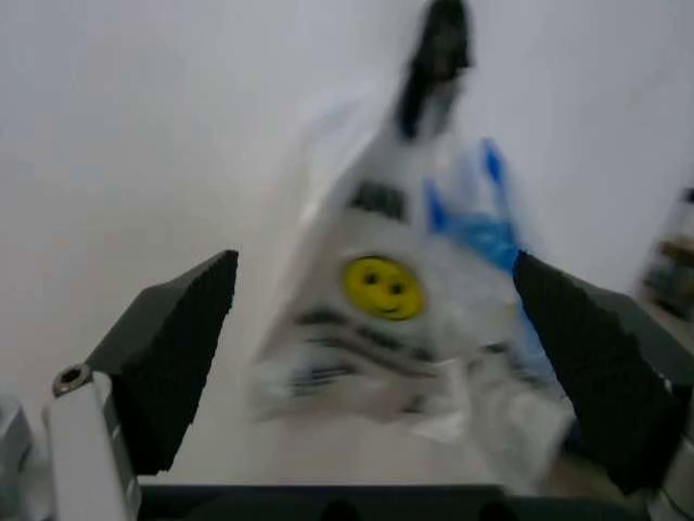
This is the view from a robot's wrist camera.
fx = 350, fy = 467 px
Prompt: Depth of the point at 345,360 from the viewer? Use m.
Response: 0.486

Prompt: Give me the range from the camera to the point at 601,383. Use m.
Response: 0.084

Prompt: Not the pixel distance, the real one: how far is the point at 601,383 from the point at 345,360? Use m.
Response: 0.414

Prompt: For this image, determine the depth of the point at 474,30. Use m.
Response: 0.406

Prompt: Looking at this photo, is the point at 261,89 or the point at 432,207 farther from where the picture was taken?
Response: point at 432,207

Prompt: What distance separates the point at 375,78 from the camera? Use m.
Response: 0.393

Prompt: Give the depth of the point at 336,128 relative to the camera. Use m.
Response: 0.361

